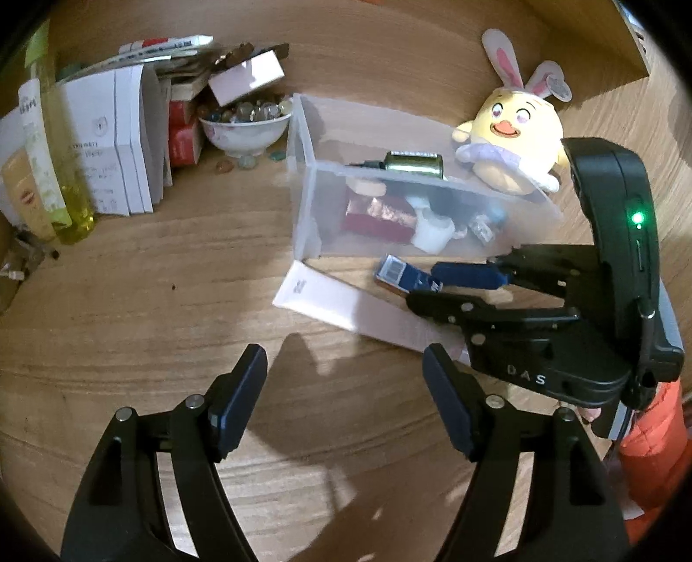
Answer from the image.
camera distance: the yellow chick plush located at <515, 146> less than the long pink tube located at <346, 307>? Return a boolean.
false
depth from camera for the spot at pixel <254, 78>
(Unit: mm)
194 mm
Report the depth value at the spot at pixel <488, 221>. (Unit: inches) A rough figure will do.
8 in
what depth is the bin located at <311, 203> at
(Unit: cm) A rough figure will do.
14 cm
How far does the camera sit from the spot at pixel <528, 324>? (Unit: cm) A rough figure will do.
11 cm
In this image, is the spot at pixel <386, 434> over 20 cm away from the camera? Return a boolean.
false
